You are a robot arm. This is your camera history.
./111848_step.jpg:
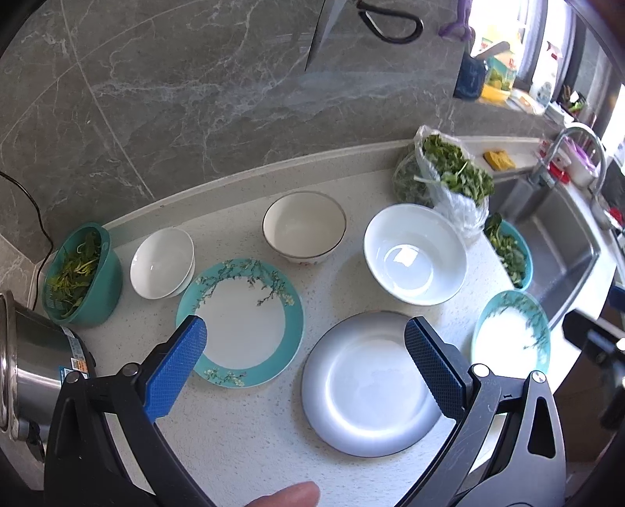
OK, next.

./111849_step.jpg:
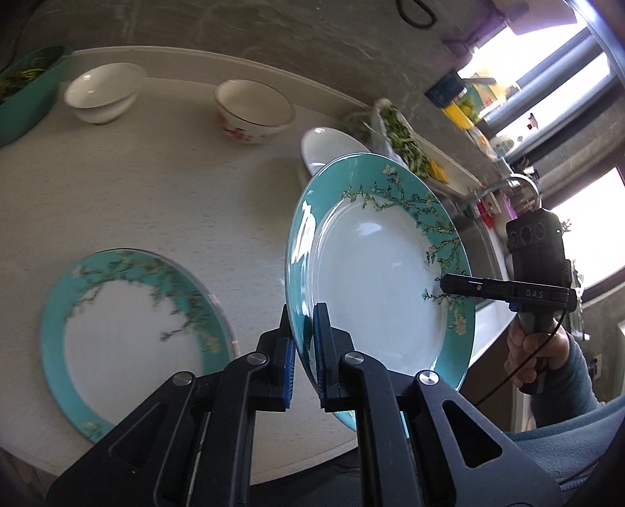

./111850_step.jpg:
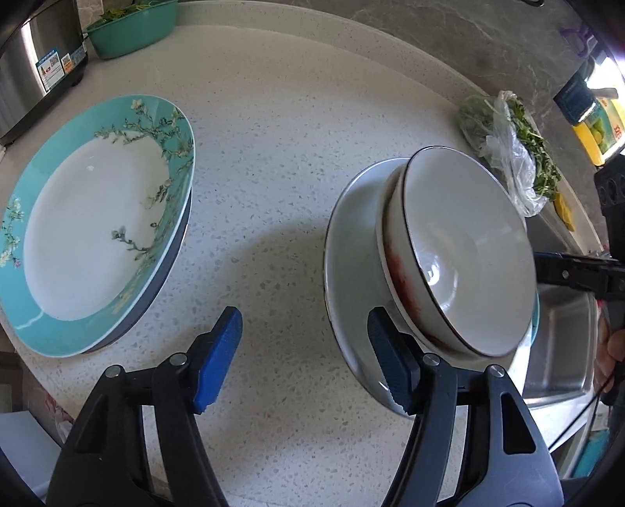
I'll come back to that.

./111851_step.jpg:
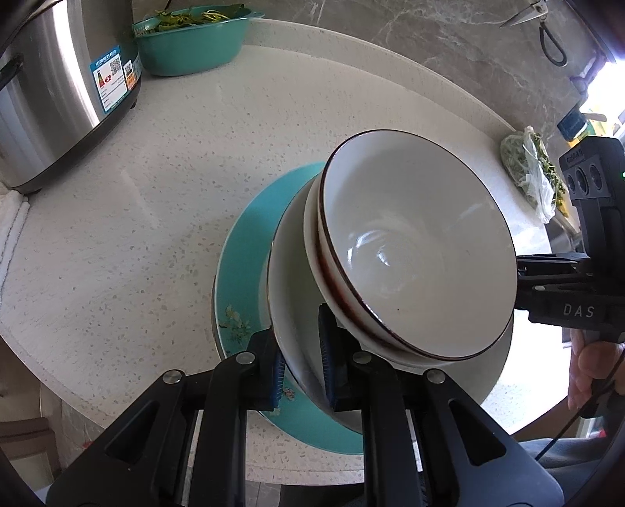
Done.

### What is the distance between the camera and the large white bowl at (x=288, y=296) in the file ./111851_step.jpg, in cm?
~9 cm

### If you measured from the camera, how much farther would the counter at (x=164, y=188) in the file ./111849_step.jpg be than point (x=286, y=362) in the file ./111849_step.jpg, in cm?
~14 cm

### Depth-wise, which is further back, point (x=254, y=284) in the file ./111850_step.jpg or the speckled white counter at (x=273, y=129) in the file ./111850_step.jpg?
the speckled white counter at (x=273, y=129) in the file ./111850_step.jpg

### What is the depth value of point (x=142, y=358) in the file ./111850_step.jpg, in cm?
~11 cm

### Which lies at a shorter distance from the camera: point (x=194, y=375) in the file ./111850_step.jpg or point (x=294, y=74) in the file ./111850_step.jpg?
point (x=194, y=375) in the file ./111850_step.jpg

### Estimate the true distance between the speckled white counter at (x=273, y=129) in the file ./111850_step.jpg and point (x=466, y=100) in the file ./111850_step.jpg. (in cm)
~31 cm

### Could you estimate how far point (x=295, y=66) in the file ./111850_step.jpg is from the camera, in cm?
~23 cm

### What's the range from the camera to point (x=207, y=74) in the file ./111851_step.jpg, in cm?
~24 cm

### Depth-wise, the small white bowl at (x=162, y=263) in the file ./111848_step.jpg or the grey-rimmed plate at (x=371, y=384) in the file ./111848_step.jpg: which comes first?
the grey-rimmed plate

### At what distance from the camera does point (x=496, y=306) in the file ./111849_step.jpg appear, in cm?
~61 cm

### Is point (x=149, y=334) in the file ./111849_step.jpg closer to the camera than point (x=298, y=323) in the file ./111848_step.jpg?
yes

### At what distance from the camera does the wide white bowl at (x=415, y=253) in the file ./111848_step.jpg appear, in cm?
~32 cm

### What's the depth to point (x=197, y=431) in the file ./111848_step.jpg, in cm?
~22 cm

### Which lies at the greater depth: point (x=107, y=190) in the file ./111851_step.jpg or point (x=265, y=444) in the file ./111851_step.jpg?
point (x=107, y=190) in the file ./111851_step.jpg

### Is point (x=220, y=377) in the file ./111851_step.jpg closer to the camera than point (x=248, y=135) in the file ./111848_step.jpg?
yes

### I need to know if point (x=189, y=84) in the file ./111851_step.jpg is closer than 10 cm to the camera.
no

